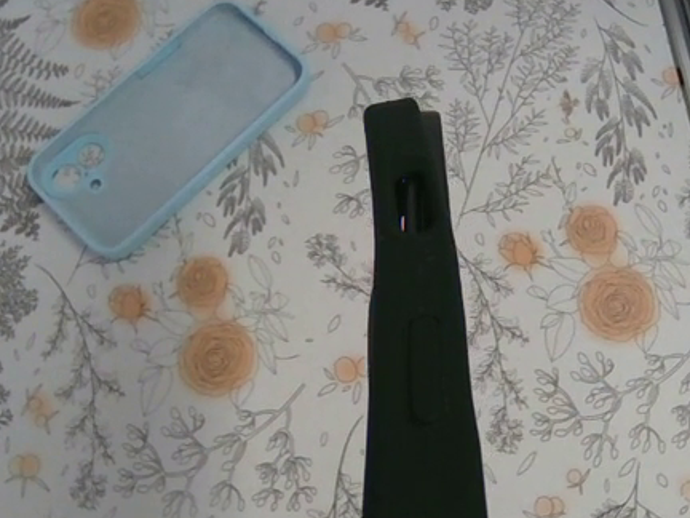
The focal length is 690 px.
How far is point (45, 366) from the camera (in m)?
0.349
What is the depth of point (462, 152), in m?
0.373
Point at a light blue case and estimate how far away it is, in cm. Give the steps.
Pixel: (136, 155)
Opposite edges: (65, 219), (272, 34)
Apparent size = sqrt((272 - 65)**2 + (219 - 34)**2) = 278 px
Actual size ~ 15.4 cm
Distance = focal length * actual size / apparent size = 690 * 15.4 / 278 = 38.2 cm
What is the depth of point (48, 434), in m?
0.341
